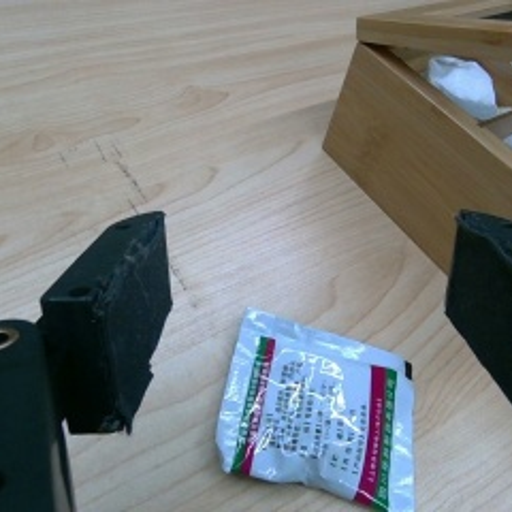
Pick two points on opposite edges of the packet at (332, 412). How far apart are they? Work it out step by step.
Real size ≈ 7.8 cm
Edges: (227, 387), (410, 432)
Apparent size = sqrt((410 - 227)^2 + (432 - 387)^2) = 188 px
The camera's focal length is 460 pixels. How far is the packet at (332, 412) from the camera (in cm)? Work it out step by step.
Distance = focal length * real size / apparent size = 460 * 7.8 / 188 = 19.1 cm
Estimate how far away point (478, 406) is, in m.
0.21
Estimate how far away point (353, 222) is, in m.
0.27
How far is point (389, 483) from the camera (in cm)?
17.6
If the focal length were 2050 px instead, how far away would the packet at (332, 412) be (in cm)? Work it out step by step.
Distance = focal length * real size / apparent size = 2050 * 7.8 / 188 = 85.1 cm
